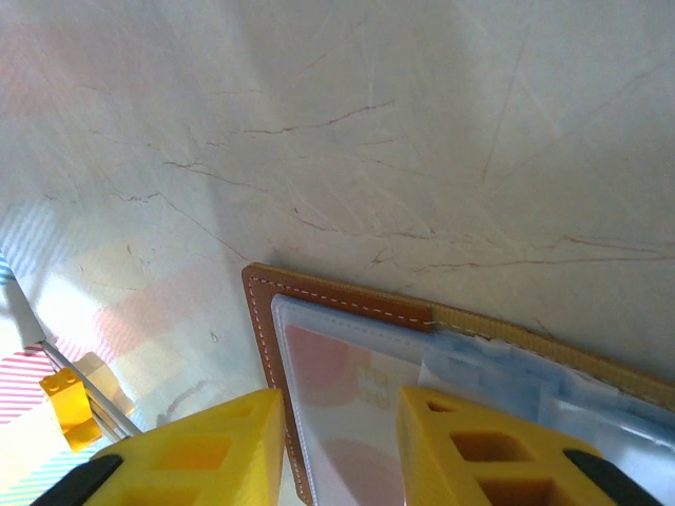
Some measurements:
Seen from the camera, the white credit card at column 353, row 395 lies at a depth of 4.3 in.
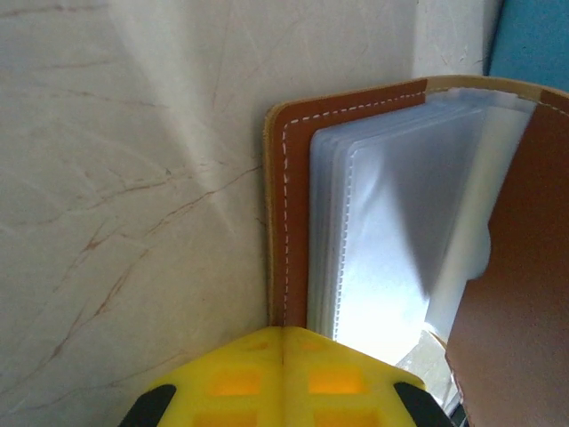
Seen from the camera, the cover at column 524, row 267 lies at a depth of 4.1 in.
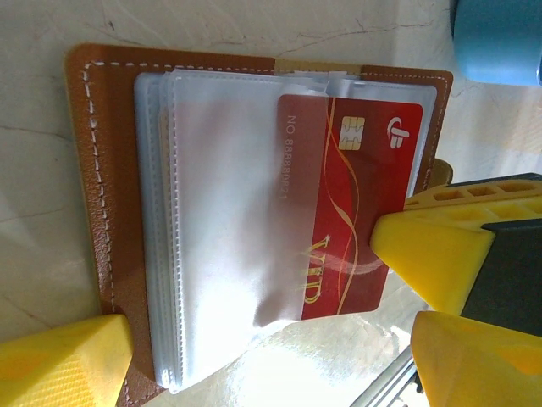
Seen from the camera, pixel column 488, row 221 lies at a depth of 4.2 in.
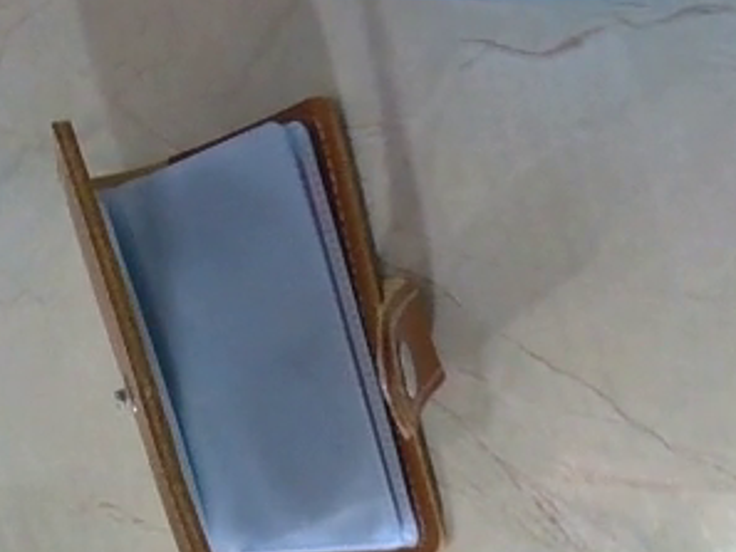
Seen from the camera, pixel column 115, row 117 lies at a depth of 10.5 in.
